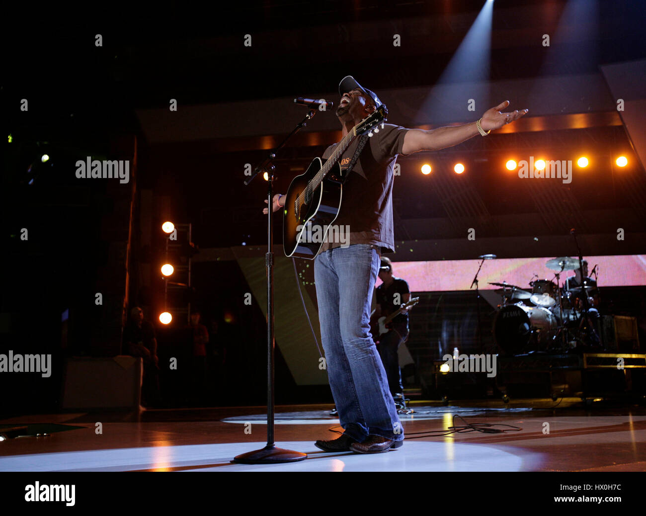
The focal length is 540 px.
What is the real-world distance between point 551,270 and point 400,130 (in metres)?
8.51

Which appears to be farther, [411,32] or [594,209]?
[594,209]

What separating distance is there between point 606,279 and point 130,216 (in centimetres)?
902

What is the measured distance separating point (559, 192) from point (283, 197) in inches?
373

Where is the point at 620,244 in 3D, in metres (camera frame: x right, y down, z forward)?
(5.82, -0.27, 10.49)

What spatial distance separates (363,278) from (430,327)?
8.97 metres

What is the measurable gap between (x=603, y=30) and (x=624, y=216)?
483cm

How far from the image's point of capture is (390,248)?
2438 millimetres

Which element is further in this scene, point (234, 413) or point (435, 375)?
point (435, 375)

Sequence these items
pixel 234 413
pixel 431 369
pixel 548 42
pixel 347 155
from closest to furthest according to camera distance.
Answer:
1. pixel 347 155
2. pixel 234 413
3. pixel 548 42
4. pixel 431 369

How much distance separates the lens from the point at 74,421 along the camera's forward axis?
17.7 ft

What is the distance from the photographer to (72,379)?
7.10 meters

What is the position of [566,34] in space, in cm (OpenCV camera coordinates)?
(325, -298, 715)

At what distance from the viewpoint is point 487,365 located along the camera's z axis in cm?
822

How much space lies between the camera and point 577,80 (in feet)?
24.5

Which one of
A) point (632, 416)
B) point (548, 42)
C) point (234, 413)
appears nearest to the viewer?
point (632, 416)

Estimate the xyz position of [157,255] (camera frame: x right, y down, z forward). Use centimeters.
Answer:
(-219, -3, 708)

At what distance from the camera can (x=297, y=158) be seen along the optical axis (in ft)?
34.3

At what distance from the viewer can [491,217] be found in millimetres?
10930

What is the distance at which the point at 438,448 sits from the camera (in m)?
2.33

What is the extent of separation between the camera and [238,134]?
817 centimetres

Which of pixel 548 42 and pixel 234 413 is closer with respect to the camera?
pixel 234 413
